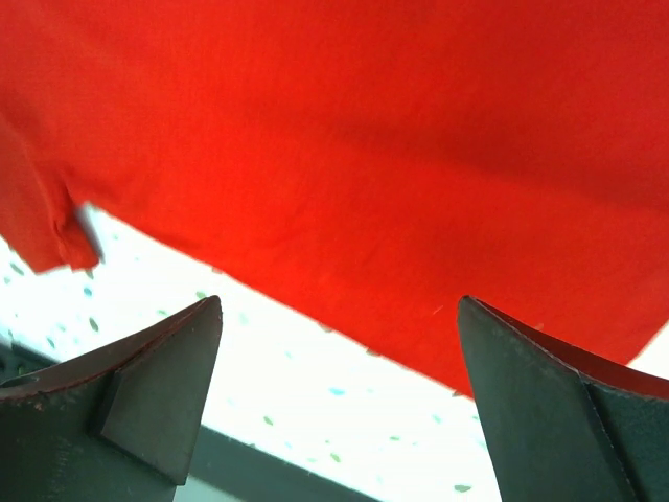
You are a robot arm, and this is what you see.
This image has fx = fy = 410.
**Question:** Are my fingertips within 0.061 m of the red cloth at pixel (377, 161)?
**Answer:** No.

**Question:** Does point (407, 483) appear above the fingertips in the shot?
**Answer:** No.

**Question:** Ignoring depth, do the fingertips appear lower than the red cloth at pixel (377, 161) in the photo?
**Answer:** Yes.

